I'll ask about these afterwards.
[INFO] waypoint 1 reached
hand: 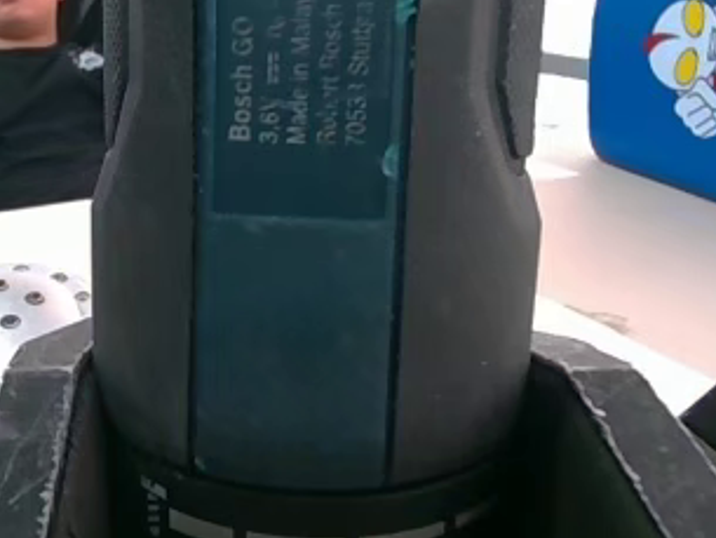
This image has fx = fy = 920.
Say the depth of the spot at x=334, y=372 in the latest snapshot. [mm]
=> It's roughly 67mm from the lens.
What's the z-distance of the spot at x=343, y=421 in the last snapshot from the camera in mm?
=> Roughly 68mm from the viewpoint.
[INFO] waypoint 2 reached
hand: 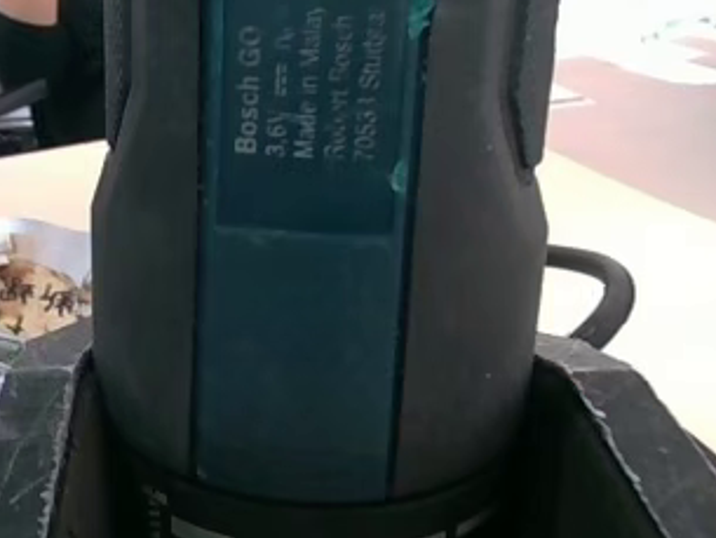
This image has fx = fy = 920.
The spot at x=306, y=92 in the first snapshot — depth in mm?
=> About 62mm from the camera.
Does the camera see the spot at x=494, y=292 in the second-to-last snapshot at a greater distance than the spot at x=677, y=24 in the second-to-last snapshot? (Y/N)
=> N
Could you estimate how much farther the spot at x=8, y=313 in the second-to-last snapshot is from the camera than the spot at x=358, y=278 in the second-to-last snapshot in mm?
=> by 178mm
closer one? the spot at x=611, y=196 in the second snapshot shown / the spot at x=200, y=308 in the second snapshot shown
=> The nearer one is the spot at x=200, y=308 in the second snapshot shown.
